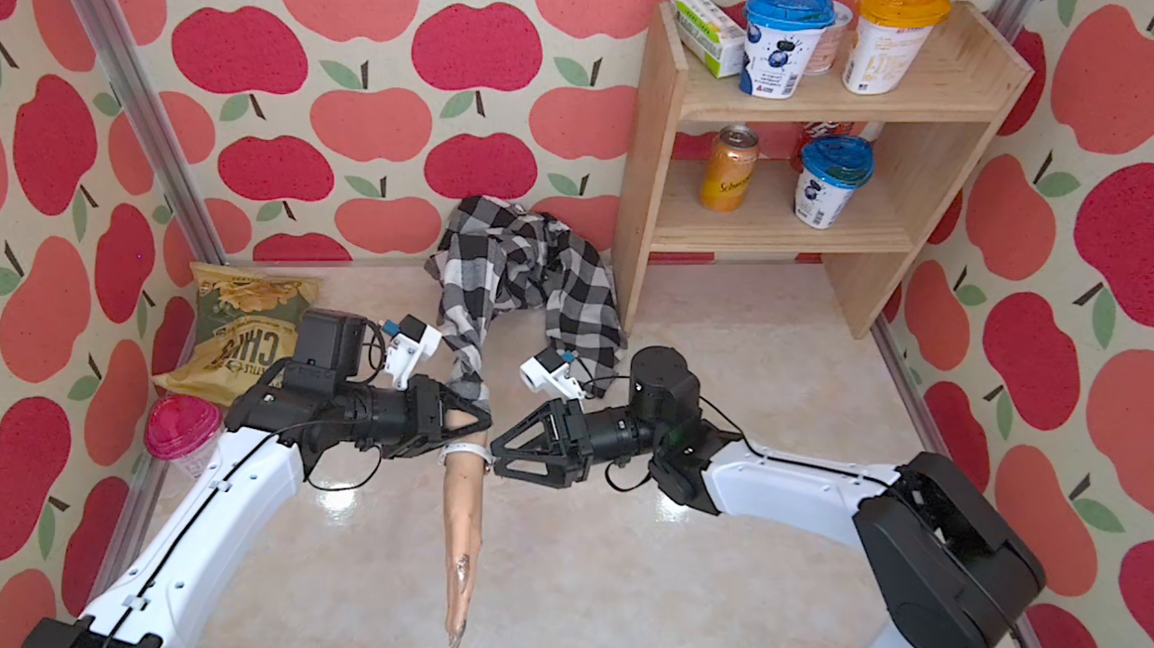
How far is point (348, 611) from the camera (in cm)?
85.9
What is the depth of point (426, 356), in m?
0.75
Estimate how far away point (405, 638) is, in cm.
83.8
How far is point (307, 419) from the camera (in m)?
0.56
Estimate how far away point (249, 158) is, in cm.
110.2
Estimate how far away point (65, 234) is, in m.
0.85
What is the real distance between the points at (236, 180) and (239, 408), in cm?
68.9
